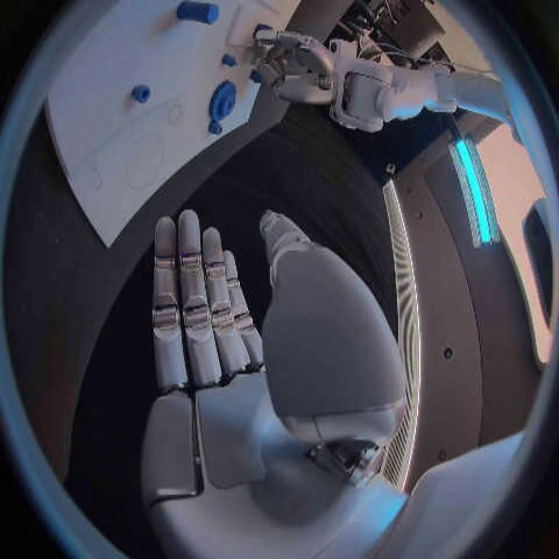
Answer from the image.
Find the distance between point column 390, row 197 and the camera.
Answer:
about 2238 millimeters
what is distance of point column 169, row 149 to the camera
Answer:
about 168 millimeters
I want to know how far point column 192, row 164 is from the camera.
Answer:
about 261 millimeters
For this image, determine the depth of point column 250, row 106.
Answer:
about 298 millimeters
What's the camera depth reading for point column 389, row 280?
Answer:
about 1441 millimeters
